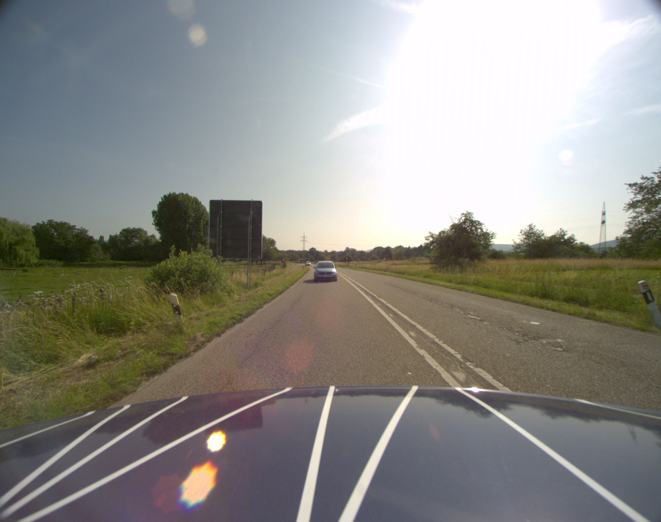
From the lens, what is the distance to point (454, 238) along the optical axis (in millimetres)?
29914

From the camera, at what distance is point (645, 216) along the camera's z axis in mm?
35023

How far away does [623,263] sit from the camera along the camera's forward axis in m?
22.5

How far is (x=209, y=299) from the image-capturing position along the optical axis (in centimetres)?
961

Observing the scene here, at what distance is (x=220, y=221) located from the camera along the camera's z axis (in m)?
14.4

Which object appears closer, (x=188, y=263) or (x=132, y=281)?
(x=188, y=263)

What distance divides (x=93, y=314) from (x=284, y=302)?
5.87 m

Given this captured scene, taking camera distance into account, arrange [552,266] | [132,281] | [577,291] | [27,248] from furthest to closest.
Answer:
[27,248] → [132,281] → [552,266] → [577,291]

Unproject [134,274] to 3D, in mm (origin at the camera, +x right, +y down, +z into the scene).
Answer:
(-44303, 2972, 55809)

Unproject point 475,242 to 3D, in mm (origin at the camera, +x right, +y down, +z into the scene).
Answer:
(16467, -2051, 27648)

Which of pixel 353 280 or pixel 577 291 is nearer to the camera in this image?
pixel 577 291

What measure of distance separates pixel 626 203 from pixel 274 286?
51.9 meters

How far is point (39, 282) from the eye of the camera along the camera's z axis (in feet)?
116

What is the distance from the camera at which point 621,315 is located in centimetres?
668

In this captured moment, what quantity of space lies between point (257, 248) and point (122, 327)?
8994 millimetres

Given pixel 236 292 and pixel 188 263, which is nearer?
pixel 188 263

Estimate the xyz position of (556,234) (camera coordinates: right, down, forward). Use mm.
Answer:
(51580, -6013, 55504)

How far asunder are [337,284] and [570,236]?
67.4 metres

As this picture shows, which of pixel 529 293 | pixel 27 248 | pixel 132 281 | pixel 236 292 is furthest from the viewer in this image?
pixel 27 248

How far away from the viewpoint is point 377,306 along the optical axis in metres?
8.67

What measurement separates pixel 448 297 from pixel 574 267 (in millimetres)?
20038

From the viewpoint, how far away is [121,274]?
177ft

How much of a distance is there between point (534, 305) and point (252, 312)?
29.5 ft
